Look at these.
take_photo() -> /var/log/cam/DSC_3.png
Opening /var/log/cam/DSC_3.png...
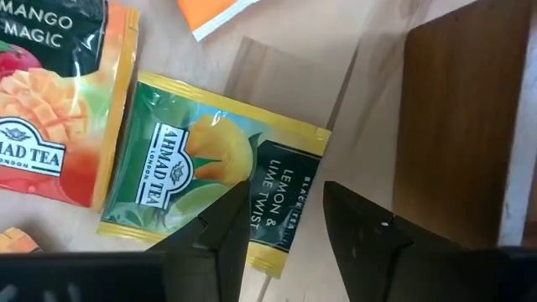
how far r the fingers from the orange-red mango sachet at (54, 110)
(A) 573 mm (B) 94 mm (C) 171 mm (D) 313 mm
B
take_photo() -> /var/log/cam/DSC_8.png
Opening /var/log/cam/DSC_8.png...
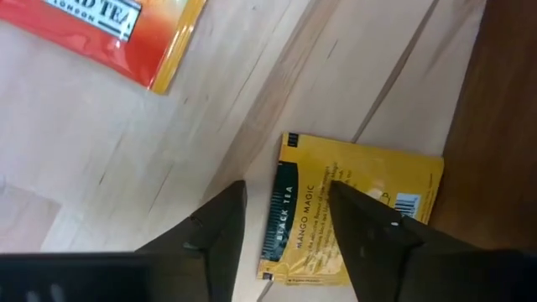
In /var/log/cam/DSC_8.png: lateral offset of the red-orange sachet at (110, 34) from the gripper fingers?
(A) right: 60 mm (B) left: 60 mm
B
